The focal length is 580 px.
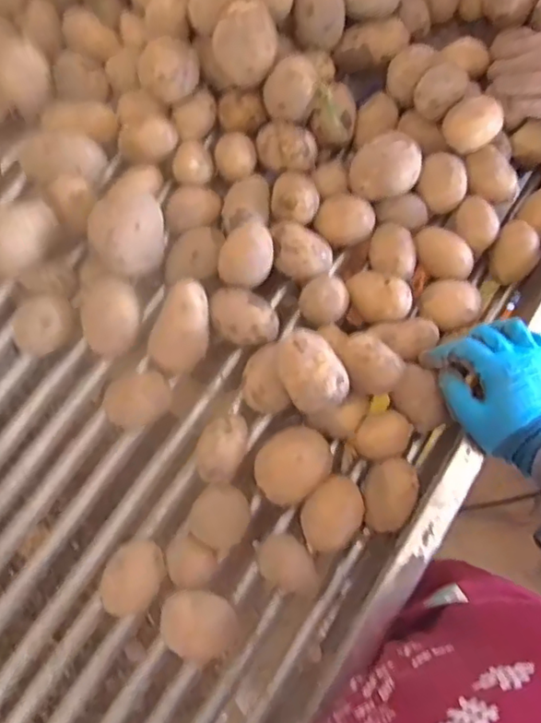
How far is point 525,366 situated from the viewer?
511mm

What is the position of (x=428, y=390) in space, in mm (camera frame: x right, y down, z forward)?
(151, 28, 547)

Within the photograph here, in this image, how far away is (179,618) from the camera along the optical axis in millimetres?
486

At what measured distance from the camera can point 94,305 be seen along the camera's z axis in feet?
1.851

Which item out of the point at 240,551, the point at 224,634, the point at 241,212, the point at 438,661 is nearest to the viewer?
the point at 438,661

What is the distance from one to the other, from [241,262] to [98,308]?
14.6 cm

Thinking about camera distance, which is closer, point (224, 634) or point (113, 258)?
point (224, 634)

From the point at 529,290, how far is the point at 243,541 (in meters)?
0.415

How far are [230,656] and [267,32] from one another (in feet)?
1.999

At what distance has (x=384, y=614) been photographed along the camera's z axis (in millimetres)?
486

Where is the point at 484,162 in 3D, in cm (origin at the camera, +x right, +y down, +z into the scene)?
(23.5, -21.7, 62.5)

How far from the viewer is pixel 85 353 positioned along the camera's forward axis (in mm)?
612

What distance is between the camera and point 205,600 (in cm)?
49.4

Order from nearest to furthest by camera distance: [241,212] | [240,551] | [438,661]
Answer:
[438,661], [240,551], [241,212]

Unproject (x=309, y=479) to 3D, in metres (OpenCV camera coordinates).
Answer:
(0.036, 0.107, 0.522)

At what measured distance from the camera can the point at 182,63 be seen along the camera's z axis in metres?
0.598

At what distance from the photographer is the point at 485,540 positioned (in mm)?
1218

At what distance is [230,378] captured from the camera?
0.592 metres

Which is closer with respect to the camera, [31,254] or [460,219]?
[31,254]

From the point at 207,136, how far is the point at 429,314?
0.326m

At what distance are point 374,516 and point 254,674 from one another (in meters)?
0.179

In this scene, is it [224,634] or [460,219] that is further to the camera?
[460,219]

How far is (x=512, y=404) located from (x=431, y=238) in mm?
210
